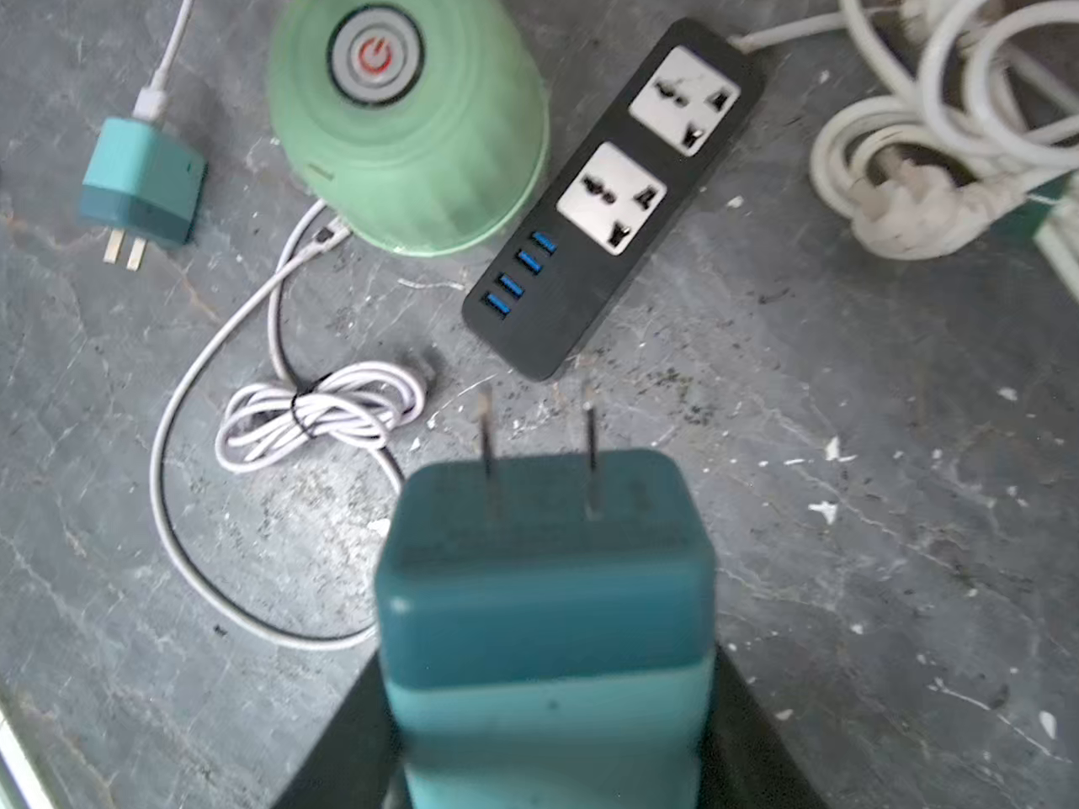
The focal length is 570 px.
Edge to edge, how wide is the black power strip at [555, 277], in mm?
50
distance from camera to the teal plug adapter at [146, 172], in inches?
10.2
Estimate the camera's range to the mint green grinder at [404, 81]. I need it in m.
0.162
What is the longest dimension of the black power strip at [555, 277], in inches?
6.1
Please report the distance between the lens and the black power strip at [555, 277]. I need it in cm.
23.7
